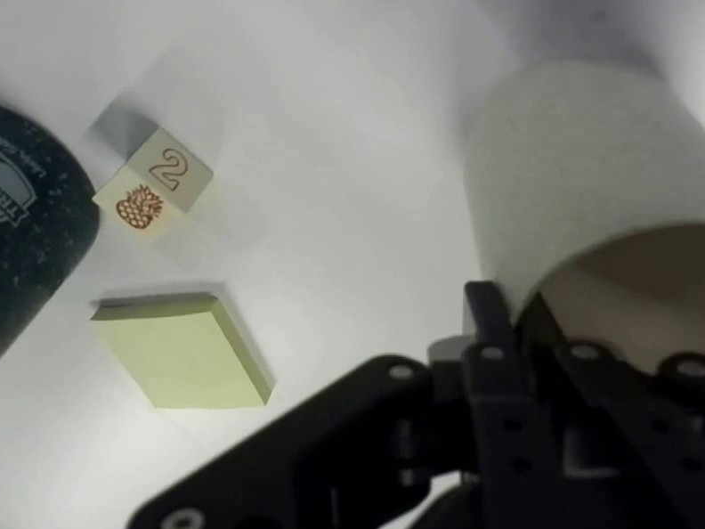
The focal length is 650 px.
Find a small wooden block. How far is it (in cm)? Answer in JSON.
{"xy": [149, 196], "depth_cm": 25.6}
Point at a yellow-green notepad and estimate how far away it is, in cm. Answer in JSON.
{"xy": [176, 343], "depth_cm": 35.8}
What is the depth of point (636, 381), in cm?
11.9
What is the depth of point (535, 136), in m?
0.184
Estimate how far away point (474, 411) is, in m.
0.102
